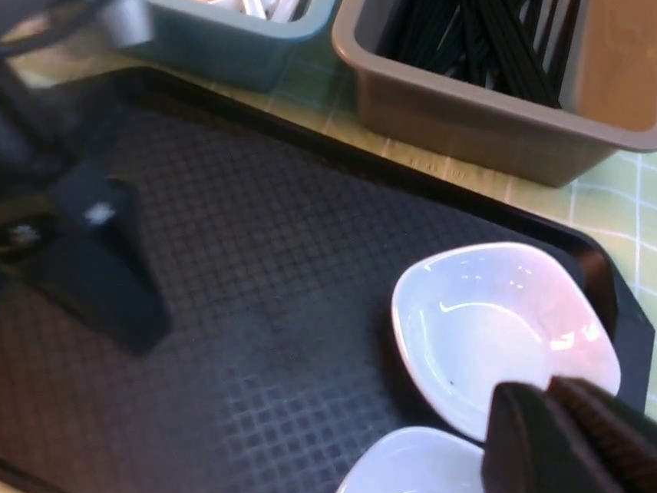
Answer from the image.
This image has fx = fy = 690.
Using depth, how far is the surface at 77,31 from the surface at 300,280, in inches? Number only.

9

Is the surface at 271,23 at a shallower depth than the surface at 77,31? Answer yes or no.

no

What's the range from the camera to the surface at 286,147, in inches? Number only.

19

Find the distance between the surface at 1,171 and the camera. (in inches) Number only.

10

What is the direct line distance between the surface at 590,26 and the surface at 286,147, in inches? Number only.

11

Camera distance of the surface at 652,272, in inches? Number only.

19

